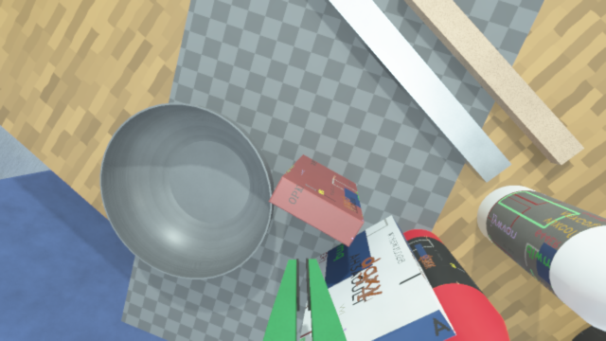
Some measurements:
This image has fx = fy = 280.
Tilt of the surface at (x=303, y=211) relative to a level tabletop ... 0 deg
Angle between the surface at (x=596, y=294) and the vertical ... 24 deg
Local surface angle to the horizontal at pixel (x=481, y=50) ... 0 deg
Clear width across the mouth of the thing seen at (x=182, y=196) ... 134 mm
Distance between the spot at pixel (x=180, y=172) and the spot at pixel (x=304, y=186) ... 146 mm
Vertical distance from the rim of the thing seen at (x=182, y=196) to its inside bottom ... 42 mm
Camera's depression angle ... 76 deg
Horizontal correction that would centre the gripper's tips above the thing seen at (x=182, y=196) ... 101 mm
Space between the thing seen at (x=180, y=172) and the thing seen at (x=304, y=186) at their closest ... 9 mm
